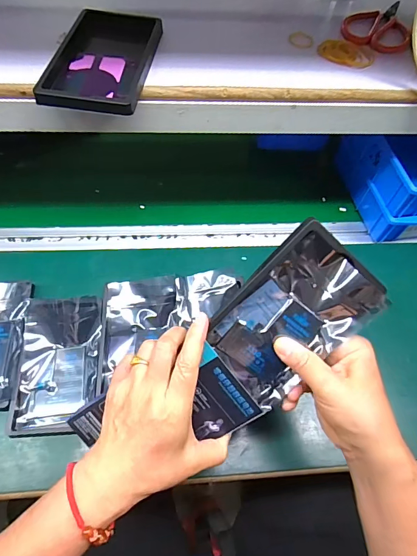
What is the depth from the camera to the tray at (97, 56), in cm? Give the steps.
Edges: (36, 103), (161, 20)
True size across the view: about 15.6 cm
Size in pixels = sqrt((161 - 36)^2 + (103 - 20)^2) = 150 px
Focal length: about 370 px
Distance = focal length * true size / size in pixels = 370 * 15.6 / 150 = 38.5 cm
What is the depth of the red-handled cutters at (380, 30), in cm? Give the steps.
Edges: (340, 33), (410, 33)
True size across the view: about 8.8 cm
Size in pixels = 410 - 340 = 70 px
Distance = focal length * true size / size in pixels = 370 * 8.8 / 70 = 46.5 cm
